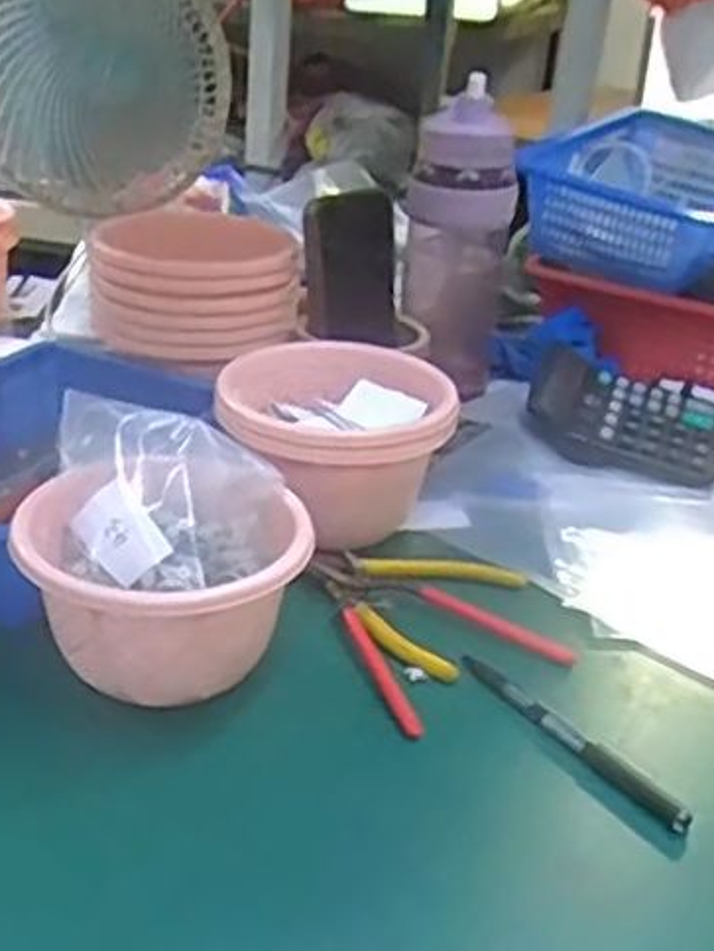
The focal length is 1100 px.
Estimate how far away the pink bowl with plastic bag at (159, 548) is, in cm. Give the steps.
Endpoints: (207, 422), (92, 689)
Real size ≈ 15.2 cm
Size in pixels = √((207 - 92)² + (689 - 422)²) = 291 px
Depth = focal length × real size / size in pixels = 1100 × 15.2 / 291 = 57.5 cm
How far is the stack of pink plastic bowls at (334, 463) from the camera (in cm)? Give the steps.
Endpoints: (214, 414), (460, 414)
Real size ≈ 16.1 cm
Size in pixels = 460 - 214 = 246 px
Depth = focal length × real size / size in pixels = 1100 × 16.1 / 246 = 72.0 cm
